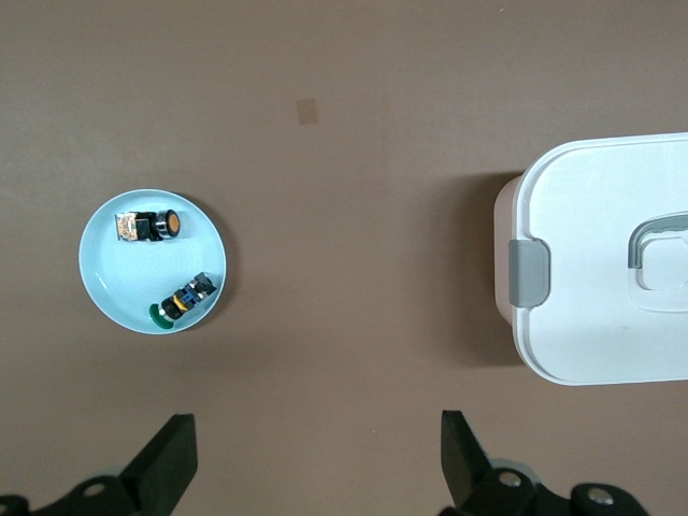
From the camera's viewpoint, is pixel column 368, row 448 closer in than the orange switch @ column 152, row 226? Return JSON.
Answer:
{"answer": false}
how far is it the orange switch @ column 152, row 226 to the dish @ column 102, row 282
Report lengths in metres. Return JSON.
Answer:
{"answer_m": 0.111}
What's the range from the camera to pixel column 435, row 214 in metres? Return JSON.
Answer:
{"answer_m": 0.535}
What's the distance from my viewpoint to the dish @ column 102, row 282 in metres? Return JSON.
Answer:
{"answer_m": 0.538}
